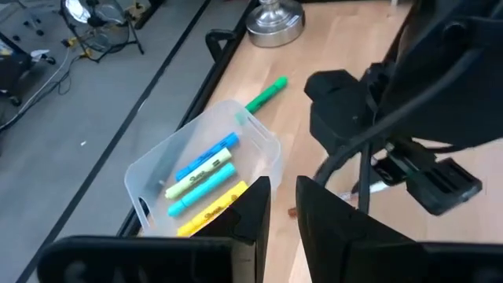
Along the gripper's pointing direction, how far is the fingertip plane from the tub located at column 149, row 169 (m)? 0.256 metres
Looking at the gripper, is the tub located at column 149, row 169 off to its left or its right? left
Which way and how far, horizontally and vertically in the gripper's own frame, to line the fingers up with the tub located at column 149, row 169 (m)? 0.171 metres left, then 0.114 metres down
